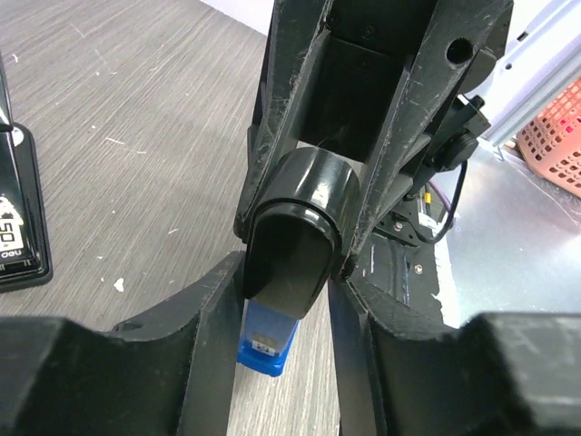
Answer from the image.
Of the two, the spot at (x=548, y=99) and the spot at (x=132, y=79), which one is farther back?
Answer: The spot at (x=548, y=99), by depth.
Range to the spot at (x=206, y=76)? (Unit: cm)
Answer: Around 46.9 centimeters.
Tell me how far into the scene the spot at (x=164, y=68) sits, measured from the camera. (Unit: cm)
Answer: Around 44.4 centimeters.
What's the distance to the spot at (x=441, y=249) from the camera position? (Unit: cm)
Answer: Roughly 44.5 centimeters from the viewpoint.
Can you tell how far the spot at (x=280, y=190) is from the camera? (Unit: cm)
Answer: I'd say 9.7 centimeters.
Estimate how far from the lens the spot at (x=317, y=351) is. (Unit: cm)
Answer: Somewhere near 29.6 centimeters.
